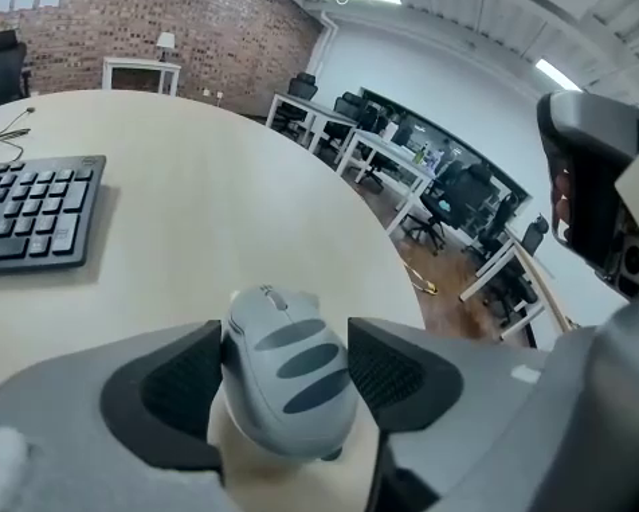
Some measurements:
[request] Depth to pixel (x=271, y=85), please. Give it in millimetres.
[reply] Somewhere near 2846 millimetres.
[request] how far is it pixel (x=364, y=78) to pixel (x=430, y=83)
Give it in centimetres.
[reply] Somewhere around 116 centimetres.
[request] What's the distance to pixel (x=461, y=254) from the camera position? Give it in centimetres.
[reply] Depth: 276 centimetres.
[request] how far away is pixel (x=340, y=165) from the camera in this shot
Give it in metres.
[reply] The depth is 1.82 metres.
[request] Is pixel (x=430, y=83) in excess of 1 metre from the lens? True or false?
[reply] true
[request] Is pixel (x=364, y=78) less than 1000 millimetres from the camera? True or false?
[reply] false
